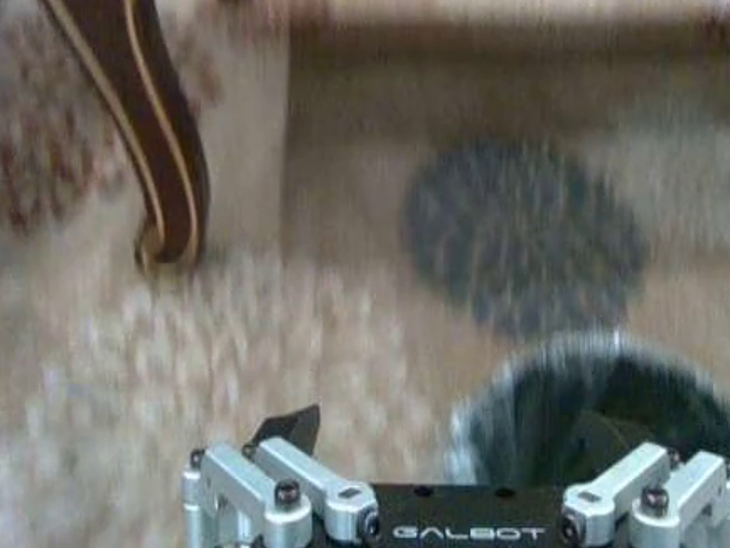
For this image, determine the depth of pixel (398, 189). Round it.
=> about 81 centimeters
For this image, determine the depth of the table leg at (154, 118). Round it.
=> about 62 centimeters
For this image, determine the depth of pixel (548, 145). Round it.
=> about 87 centimeters
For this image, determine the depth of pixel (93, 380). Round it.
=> about 63 centimeters
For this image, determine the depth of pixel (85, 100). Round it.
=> about 94 centimeters
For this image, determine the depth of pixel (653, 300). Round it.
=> about 68 centimeters
